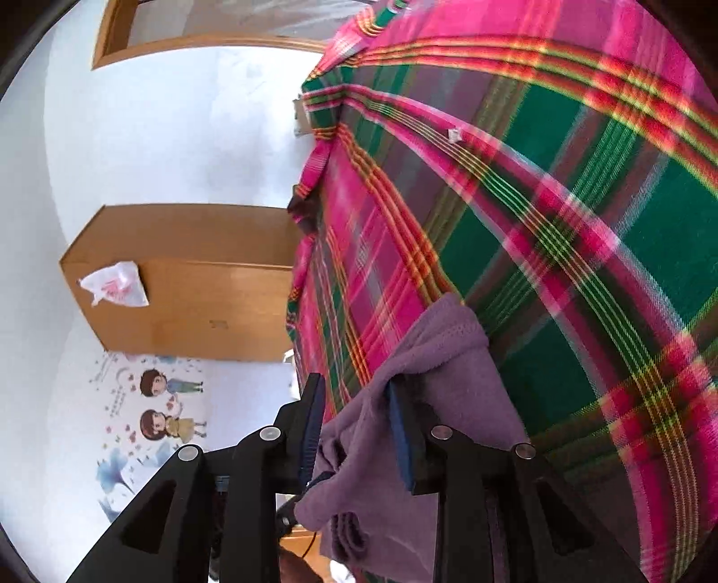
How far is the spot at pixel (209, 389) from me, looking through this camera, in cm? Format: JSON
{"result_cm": 150.6}
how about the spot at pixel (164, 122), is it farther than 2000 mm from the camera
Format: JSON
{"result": false}
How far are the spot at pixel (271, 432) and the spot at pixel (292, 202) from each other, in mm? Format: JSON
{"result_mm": 514}
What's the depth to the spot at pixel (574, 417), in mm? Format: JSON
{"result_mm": 71}
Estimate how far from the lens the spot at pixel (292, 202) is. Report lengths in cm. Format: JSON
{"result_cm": 51.5}
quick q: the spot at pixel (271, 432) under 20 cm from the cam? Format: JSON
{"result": true}
